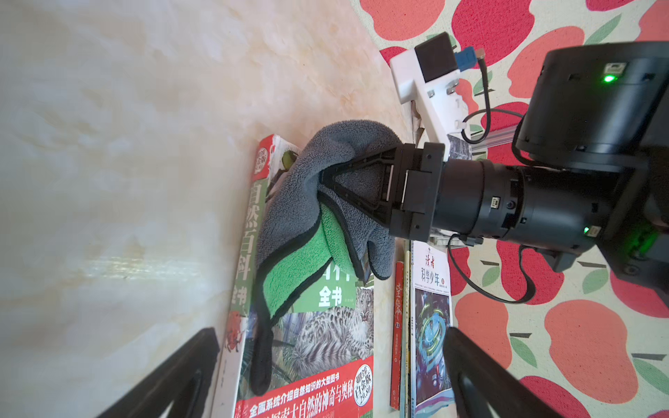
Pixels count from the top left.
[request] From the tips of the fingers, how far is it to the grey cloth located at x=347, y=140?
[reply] 0.144 metres.
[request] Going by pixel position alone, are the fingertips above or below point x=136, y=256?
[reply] In the 2D image, the fingertips are below point x=136, y=256.
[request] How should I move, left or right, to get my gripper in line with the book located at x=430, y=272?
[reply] Confirmed: right.
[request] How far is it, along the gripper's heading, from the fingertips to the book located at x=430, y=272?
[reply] Still 0.291 metres.
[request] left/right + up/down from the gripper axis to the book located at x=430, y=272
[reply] Go 0.197 metres right and 0.229 metres down.
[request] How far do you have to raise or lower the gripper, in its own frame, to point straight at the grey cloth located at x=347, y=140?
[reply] Go 0.045 metres up.
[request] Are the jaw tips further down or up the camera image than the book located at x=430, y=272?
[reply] In the camera image, the jaw tips appear further down.
